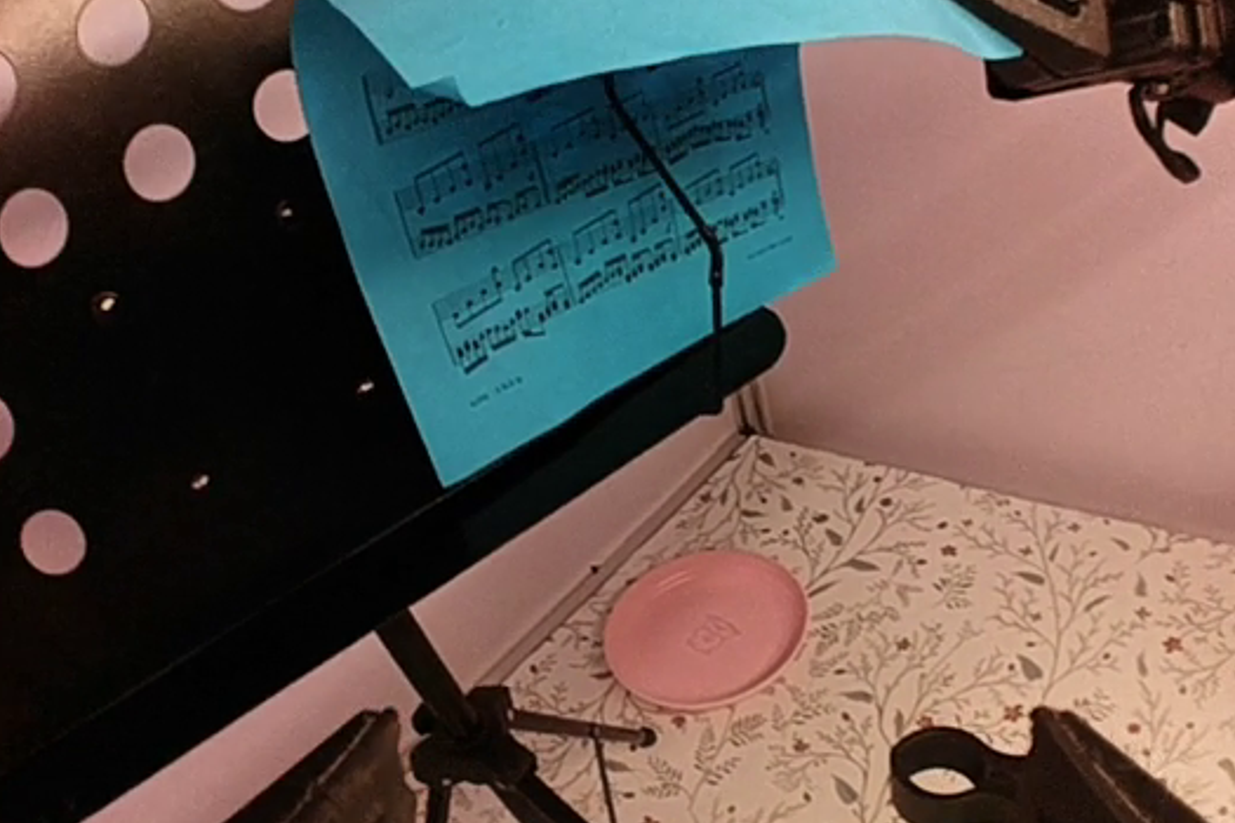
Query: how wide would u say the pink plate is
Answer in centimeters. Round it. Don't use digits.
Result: Twenty centimetres.
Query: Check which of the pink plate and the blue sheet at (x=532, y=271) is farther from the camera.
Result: The pink plate.
